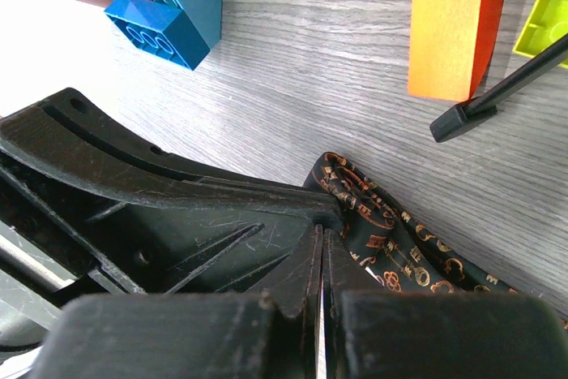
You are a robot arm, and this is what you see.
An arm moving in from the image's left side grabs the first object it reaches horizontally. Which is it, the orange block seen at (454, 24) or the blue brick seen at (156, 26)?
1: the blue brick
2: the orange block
1
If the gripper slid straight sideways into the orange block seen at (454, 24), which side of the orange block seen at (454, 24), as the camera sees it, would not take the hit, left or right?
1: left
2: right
2
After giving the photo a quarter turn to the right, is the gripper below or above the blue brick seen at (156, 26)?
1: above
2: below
2
